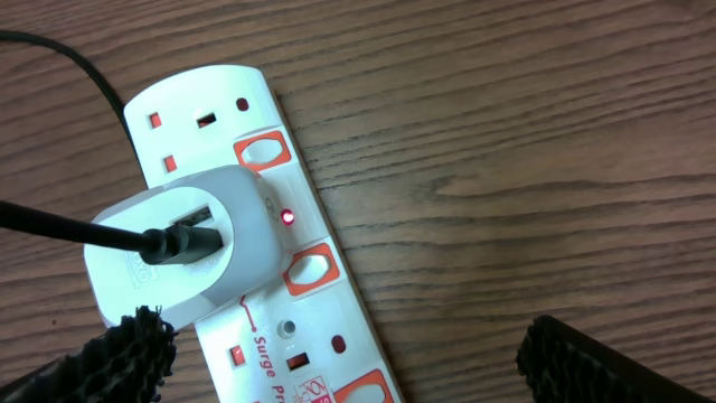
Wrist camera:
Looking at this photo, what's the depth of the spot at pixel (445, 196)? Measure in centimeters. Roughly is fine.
17 centimeters

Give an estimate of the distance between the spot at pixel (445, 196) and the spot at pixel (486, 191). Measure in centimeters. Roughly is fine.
2 centimeters

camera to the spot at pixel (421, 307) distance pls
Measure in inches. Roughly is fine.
6 inches

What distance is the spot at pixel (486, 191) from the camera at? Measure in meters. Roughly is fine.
0.17 meters

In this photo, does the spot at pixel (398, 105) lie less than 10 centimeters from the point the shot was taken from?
no

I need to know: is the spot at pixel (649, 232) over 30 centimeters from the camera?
no

